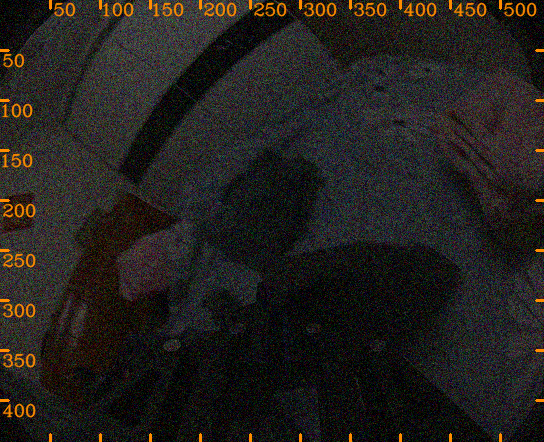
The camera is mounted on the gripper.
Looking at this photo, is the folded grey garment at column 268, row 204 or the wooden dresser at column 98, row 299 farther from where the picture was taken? the wooden dresser
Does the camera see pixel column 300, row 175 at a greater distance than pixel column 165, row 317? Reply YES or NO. NO
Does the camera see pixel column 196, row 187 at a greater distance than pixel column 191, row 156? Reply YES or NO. NO
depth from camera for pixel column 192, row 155 63.7 inches
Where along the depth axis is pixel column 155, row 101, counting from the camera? 48.7 inches
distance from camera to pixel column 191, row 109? 53.0 inches
